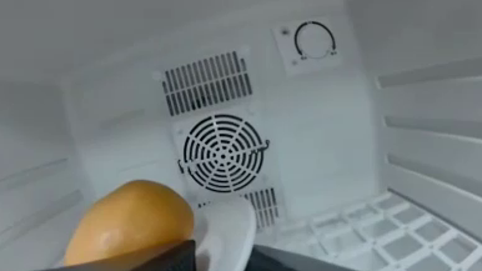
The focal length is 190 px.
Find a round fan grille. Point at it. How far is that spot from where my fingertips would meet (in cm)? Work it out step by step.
Where the fingertips would meet: at (204, 237), depth ≈ 10.7 cm
Round fan grille: at (222, 151), depth ≈ 18.5 cm
Forward = object depth − fingertip depth = 18.5 − 10.7 = 7.8 cm
Right of the fingertips ≈ 1.4 cm
Down from the fingertips ≈ -5.0 cm
Straight-line distance = √(forward² + right² + down²) = √(7.8² + 1.4² + (-5.0)²) = 9.4 cm
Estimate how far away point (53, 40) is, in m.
0.110
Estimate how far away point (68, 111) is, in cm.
19.3
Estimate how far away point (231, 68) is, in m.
0.174
